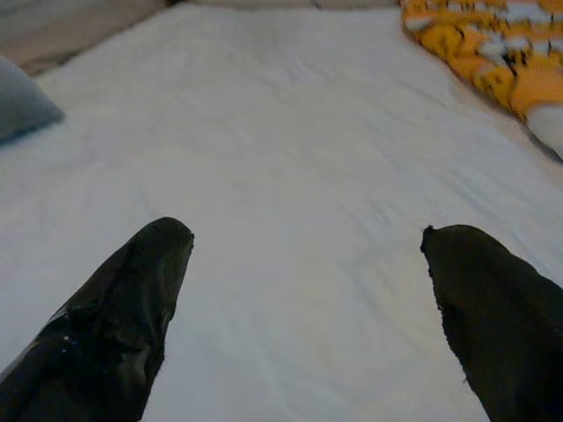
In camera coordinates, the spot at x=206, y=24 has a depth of 0.886 metres.
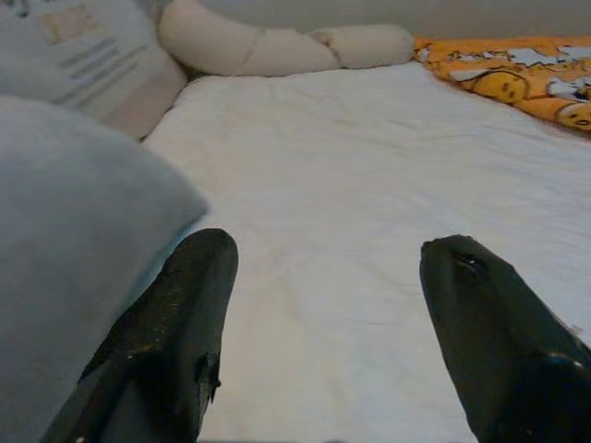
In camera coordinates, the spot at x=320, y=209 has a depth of 0.502 metres.
